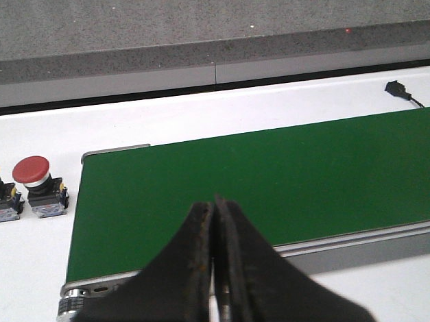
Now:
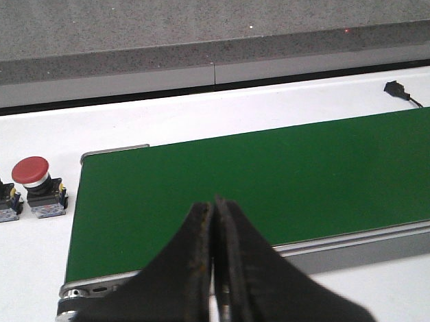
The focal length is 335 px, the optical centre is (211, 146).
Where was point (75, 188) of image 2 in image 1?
[75, 188]
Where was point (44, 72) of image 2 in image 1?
[44, 72]
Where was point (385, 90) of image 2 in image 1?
[386, 89]
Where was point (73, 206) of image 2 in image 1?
[73, 206]
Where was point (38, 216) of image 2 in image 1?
[39, 216]
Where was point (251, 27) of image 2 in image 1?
[252, 26]
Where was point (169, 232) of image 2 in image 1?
[170, 232]
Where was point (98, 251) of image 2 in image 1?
[99, 250]
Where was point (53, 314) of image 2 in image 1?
[53, 314]
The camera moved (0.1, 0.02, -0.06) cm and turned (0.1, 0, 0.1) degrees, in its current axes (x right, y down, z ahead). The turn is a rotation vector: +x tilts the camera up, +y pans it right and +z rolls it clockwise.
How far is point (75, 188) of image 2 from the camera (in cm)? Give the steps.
Same point in image 1: (75, 188)
Lens distortion: small
Corrected for the turn = (75, 188) rotated by (-0.1, 0, -0.1) degrees = (75, 189)
Parallax in y = 189 − 188 = 1 px, too small to triangulate
Depth ≈ 44.5 cm
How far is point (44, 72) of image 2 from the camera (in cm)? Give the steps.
Same point in image 1: (44, 72)
Lens distortion: small
Corrected for the turn = (44, 72) rotated by (-0.1, 0, -0.1) degrees = (44, 73)
Parallax in y = 73 − 72 = 1 px, too small to triangulate
Depth ≈ 51.7 cm
